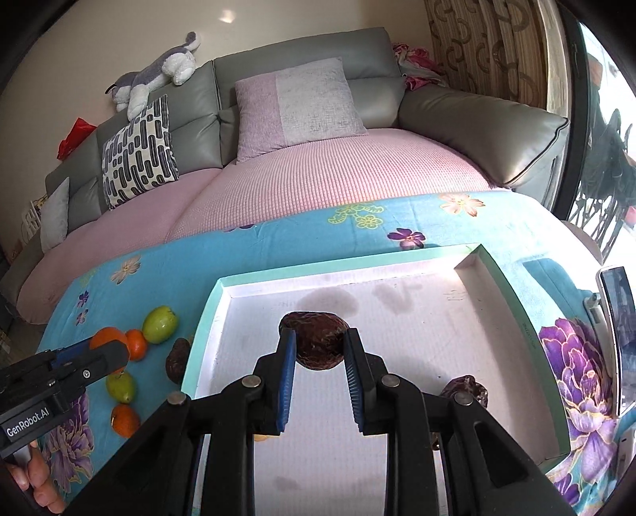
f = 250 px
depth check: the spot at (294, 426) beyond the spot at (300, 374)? No
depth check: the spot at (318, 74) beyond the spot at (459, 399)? Yes
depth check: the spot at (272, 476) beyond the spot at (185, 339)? No
